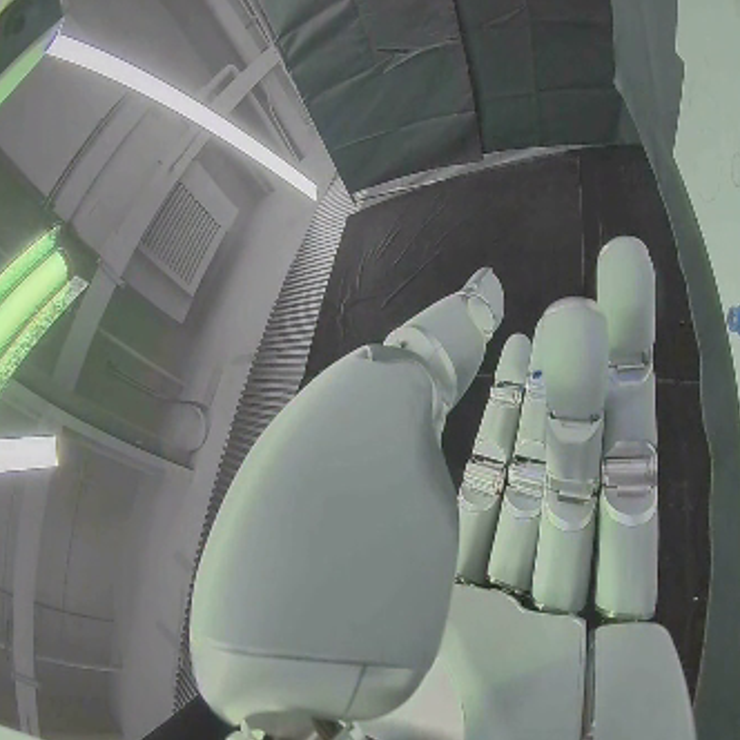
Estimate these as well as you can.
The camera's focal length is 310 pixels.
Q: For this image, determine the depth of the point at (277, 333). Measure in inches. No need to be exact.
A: 56 in.
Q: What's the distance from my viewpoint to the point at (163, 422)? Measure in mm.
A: 1501 mm.
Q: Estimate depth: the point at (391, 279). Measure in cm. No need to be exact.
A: 110 cm.
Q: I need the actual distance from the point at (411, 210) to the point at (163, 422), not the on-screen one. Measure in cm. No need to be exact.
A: 154 cm.
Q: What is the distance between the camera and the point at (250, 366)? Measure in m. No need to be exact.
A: 1.46 m.
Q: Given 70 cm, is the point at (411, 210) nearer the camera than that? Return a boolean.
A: False
